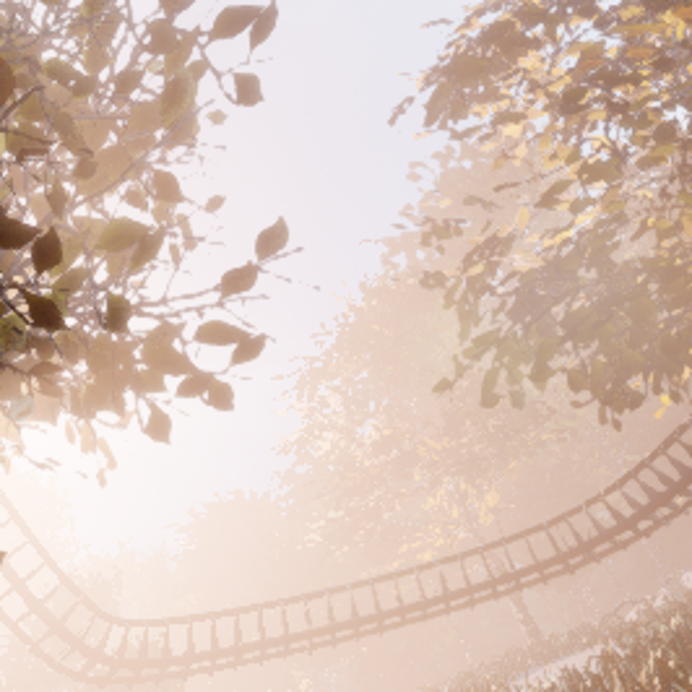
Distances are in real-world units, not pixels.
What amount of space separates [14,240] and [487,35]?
1472 cm

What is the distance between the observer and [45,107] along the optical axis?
5.64 meters

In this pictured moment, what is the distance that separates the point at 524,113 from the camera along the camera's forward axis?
68.1 ft

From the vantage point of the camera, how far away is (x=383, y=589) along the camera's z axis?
73.7 m

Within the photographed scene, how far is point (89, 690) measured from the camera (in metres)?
34.3

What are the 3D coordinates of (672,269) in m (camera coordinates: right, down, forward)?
(5.88, -1.30, 15.62)

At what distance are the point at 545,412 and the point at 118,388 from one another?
44.3m

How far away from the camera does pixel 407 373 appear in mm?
53049

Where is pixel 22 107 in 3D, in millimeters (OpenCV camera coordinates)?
(-2156, -1542, 5538)

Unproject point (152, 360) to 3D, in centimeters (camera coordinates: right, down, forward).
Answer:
(-192, 18, 808)

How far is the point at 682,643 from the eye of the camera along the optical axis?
72.4ft

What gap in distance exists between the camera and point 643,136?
56.5 feet

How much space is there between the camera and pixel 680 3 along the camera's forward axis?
52.5 feet

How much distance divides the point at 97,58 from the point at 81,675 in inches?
911

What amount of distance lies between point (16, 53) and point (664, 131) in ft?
47.0

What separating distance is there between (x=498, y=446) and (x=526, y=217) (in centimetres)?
2951

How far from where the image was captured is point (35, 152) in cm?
509

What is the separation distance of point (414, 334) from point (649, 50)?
1554 inches
